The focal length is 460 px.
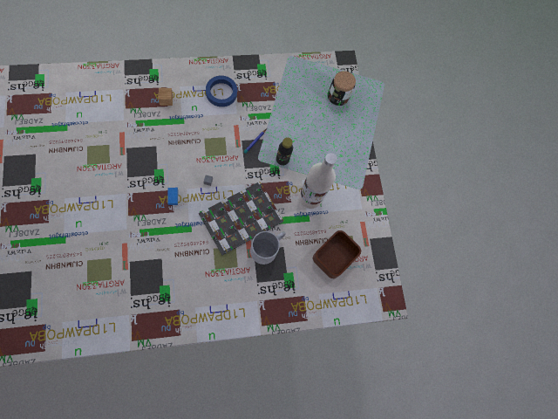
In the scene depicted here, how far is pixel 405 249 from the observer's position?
214.2cm

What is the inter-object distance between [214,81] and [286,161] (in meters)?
0.37

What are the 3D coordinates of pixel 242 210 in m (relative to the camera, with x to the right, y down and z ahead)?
(-0.111, 0.004, 1.403)

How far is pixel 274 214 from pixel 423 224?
104.8cm

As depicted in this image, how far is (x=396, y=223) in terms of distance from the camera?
2175 mm

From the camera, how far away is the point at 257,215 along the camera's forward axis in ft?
4.61

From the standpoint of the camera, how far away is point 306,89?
157.2cm

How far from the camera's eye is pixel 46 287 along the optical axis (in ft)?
4.21

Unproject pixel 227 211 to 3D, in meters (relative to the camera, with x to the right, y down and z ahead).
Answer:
(-0.159, 0.007, 1.397)

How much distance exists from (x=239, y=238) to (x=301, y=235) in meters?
0.19

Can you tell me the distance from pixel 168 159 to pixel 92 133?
0.25m

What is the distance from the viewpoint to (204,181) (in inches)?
55.41

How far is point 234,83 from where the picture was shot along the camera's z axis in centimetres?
152.3

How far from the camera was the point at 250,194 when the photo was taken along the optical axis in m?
1.42

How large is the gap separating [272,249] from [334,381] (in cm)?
85.0

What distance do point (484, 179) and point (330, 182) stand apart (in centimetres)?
136.5

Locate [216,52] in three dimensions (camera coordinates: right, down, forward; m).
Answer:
(-0.321, -0.806, 2.353)

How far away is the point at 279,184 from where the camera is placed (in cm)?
145.6
